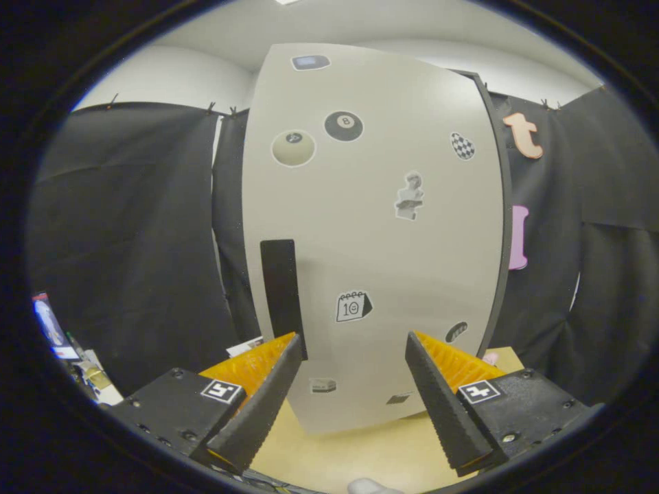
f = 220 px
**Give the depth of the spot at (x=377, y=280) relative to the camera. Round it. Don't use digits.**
twenty-five centimetres

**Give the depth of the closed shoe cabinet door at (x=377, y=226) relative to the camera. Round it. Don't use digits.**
twenty-four centimetres

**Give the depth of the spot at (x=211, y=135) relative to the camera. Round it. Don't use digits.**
ninety-two centimetres

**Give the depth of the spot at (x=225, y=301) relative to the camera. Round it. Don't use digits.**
one hundred four centimetres

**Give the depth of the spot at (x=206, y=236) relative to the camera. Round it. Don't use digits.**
ninety-eight centimetres

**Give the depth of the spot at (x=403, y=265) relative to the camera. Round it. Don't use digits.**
twenty-five centimetres

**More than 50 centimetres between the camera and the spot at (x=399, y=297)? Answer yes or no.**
no

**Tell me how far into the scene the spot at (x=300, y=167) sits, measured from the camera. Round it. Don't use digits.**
twenty-one centimetres

